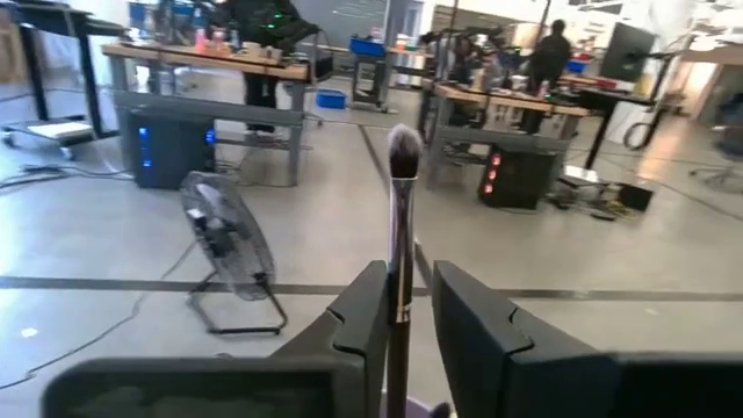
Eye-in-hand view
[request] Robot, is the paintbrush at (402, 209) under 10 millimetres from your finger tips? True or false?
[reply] false
